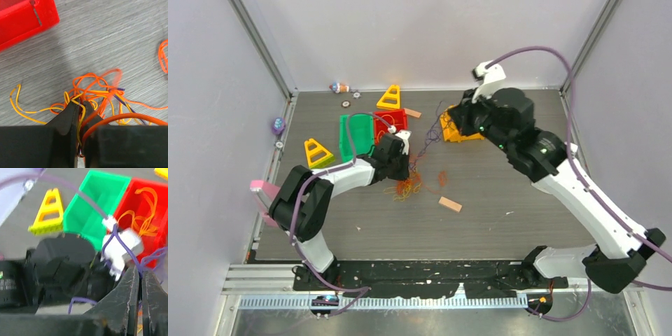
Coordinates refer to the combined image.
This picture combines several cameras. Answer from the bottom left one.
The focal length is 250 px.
In the real scene, the surface at (80, 286) and the surface at (119, 260) are separated by 72 mm, point to point.
Between the surface at (138, 173) and the surface at (125, 280), the greater distance from the camera belongs to the surface at (138, 173).
The depth of the surface at (136, 168) is 681 mm.
From where the picture was taken, the surface at (119, 260) is about 392 mm away.
